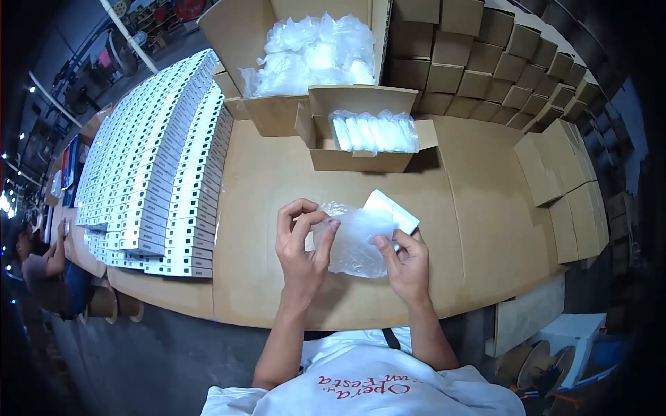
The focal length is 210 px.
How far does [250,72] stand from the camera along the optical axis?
39.0 centimetres

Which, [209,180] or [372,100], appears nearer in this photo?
[372,100]

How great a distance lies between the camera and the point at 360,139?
41.7 cm

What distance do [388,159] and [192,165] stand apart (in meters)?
0.479

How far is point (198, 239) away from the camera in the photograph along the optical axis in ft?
1.349

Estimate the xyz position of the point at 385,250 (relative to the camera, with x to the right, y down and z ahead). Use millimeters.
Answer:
(83, 60, 296)

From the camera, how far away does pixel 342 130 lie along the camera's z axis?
1.410 feet

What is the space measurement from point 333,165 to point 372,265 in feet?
0.855

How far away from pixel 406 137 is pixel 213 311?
0.594 meters

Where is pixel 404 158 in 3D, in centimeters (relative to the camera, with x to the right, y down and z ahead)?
(18.4, -12.0, 48.2)

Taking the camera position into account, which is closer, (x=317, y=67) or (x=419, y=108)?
(x=317, y=67)

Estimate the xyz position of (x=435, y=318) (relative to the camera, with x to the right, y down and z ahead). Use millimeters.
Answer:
(176, 179, 283)

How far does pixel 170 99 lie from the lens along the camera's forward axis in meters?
0.411

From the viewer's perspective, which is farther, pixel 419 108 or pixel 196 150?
pixel 419 108

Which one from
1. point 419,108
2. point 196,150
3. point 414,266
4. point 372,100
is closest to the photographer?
point 414,266

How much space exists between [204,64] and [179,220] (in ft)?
1.554

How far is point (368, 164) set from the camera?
1.608ft

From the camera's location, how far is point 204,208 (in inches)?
17.29

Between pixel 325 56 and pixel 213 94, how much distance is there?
0.357 metres

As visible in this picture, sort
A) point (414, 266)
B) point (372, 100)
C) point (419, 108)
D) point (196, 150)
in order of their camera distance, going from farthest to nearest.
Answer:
point (419, 108), point (196, 150), point (372, 100), point (414, 266)

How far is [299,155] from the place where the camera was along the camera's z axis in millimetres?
512

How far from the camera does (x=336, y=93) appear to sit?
0.376m

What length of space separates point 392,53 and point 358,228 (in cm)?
37.7
